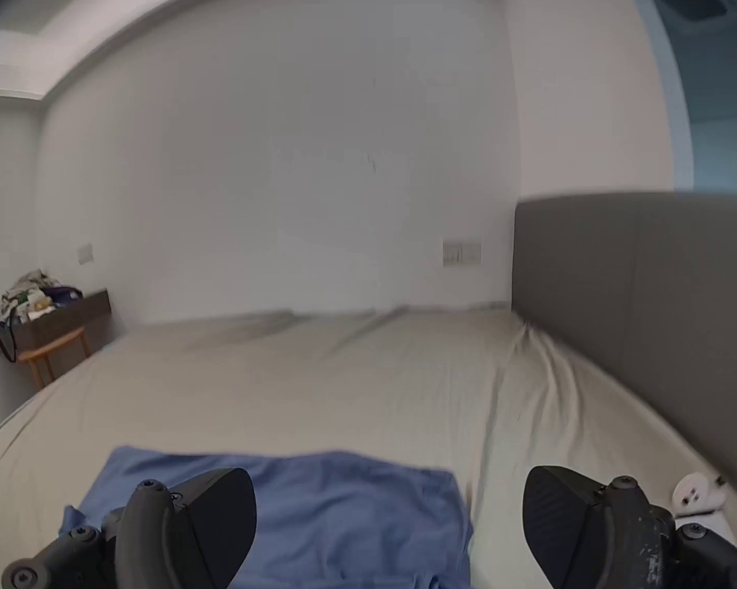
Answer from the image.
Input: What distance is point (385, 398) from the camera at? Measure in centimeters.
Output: 63.1
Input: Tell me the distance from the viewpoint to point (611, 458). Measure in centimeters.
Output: 33.7
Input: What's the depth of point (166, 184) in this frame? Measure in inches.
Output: 48.2
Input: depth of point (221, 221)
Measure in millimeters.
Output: 1268
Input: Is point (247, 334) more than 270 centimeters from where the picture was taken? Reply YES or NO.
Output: NO
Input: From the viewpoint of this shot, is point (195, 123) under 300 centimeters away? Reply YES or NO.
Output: YES
